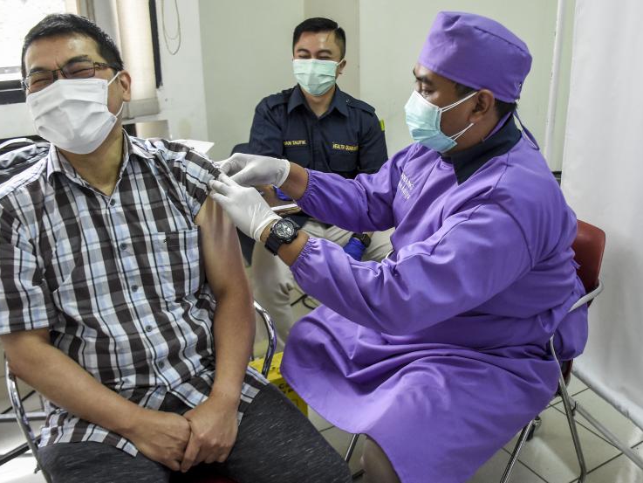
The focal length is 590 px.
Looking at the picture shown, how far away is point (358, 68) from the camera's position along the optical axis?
3468 millimetres

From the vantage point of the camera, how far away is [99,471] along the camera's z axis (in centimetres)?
119

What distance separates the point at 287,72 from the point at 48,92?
2.54 meters

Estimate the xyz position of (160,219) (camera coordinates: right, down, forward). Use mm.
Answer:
(-394, -54, 1440)

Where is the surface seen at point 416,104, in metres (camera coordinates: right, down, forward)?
(0.26, -0.37, 1.57)

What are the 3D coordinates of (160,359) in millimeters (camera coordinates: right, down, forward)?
(-381, 278, 1385)

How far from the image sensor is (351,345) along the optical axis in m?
1.65

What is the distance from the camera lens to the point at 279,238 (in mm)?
1400

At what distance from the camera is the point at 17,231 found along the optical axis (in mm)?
1285

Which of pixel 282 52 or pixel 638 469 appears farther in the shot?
pixel 282 52

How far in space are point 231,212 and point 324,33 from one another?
1.57 meters

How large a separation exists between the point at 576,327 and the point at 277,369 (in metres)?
0.97

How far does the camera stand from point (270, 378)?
1950 millimetres

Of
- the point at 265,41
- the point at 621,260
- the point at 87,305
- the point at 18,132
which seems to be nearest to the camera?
the point at 87,305

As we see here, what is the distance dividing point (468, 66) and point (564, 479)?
1.43 metres

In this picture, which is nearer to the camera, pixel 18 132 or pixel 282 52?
pixel 18 132

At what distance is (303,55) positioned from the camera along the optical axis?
2.72 m

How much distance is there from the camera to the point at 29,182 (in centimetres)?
133

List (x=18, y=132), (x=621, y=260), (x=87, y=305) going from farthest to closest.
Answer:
1. (x=18, y=132)
2. (x=621, y=260)
3. (x=87, y=305)

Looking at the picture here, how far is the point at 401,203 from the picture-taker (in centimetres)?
176

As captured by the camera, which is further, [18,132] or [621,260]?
[18,132]

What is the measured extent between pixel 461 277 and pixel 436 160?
1.58ft

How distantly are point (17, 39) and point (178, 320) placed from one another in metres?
2.25
